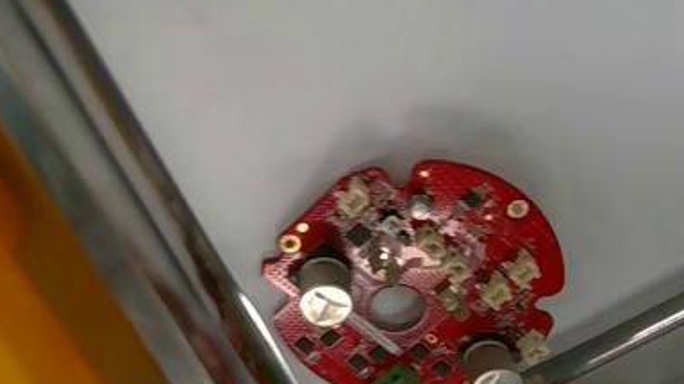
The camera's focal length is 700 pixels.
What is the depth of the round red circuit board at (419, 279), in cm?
22.1
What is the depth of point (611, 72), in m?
0.215
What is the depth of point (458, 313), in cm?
22.4
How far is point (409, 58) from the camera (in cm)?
20.7
